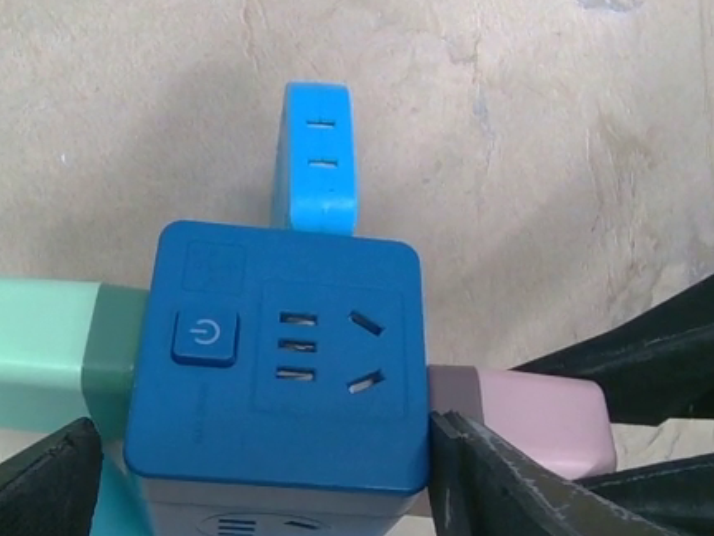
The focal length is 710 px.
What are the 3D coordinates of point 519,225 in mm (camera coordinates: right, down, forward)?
(63, -16, 281)

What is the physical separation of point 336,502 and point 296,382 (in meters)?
0.024

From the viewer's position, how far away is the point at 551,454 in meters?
0.156

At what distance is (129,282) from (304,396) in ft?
0.338

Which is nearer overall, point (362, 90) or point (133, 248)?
point (133, 248)

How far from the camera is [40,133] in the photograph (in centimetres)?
20.9

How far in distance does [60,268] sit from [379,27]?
13.8cm

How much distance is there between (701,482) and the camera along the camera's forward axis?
0.144 m

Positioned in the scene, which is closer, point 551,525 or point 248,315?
point 551,525

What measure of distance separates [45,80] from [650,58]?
240mm

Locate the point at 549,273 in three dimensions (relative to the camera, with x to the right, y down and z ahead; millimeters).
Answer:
(76, 3, 287)

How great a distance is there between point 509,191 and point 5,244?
0.593 ft

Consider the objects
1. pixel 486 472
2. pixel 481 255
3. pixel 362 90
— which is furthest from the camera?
pixel 481 255

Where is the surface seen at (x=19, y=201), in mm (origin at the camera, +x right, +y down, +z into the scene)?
(-101, -20, 206)

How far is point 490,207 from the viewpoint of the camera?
0.276 metres

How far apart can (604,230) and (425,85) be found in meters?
0.098

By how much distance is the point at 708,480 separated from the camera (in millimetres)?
144

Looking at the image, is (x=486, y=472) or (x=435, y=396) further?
(x=435, y=396)

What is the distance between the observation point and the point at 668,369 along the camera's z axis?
0.558 ft

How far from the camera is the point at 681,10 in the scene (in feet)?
1.041

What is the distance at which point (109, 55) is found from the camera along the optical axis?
0.714 ft

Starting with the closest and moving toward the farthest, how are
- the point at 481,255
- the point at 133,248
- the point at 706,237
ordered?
the point at 133,248 < the point at 481,255 < the point at 706,237

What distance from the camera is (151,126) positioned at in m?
0.223
